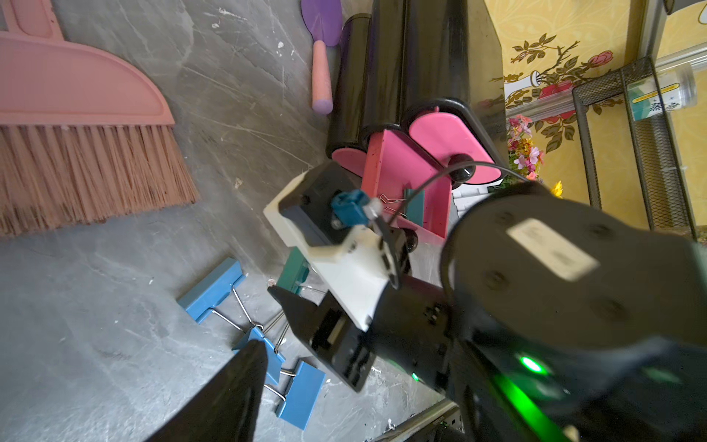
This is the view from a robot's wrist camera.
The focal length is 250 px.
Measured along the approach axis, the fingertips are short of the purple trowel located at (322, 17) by 36.5 cm.
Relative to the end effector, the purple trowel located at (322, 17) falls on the left.
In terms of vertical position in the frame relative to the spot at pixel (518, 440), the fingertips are further up.
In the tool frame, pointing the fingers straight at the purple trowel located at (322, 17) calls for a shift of 4.5 cm to the left and 16.3 cm up.
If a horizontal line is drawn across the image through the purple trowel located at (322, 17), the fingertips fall below it.
